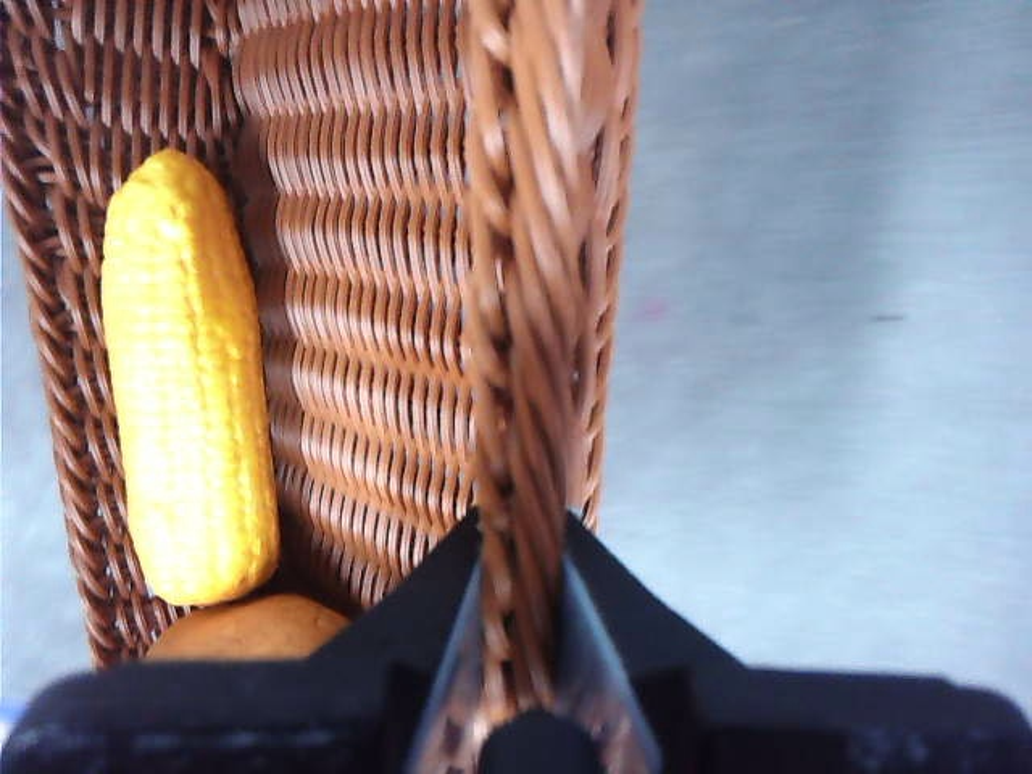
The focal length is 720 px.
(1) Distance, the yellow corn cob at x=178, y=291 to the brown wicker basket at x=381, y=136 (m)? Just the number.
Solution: 0.075
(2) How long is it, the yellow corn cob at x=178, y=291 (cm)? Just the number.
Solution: 13.5
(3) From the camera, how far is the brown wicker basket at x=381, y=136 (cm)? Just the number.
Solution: 19.0
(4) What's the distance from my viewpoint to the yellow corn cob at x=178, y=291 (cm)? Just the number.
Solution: 20.9
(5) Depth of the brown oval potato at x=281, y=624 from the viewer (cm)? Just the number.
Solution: 21.5
